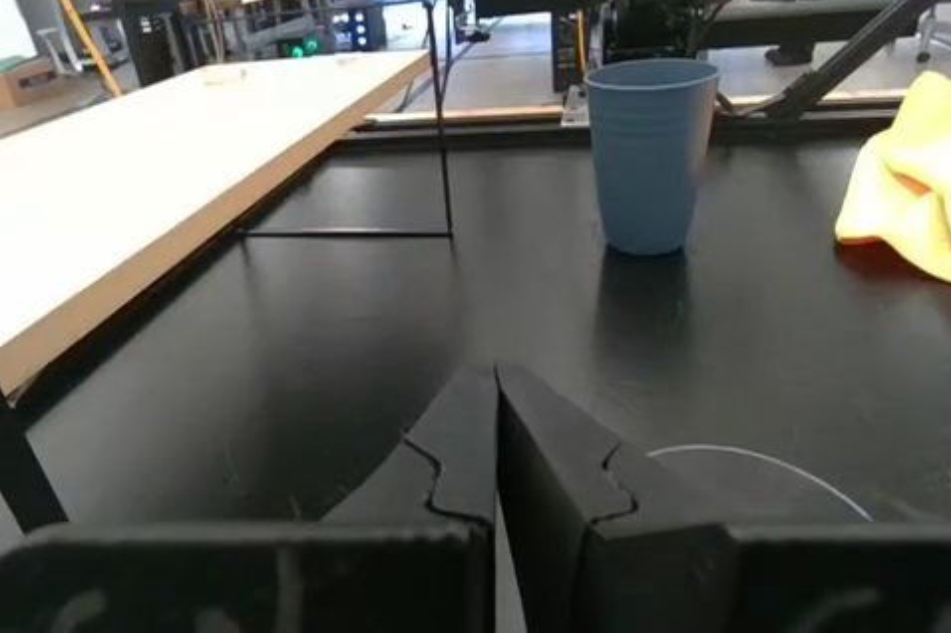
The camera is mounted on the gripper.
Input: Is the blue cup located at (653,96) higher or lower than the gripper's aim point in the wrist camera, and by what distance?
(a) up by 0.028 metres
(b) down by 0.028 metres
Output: a
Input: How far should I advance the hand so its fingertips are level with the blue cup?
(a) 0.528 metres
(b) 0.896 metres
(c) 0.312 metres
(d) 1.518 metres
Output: c
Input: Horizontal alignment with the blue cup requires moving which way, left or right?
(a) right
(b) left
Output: a
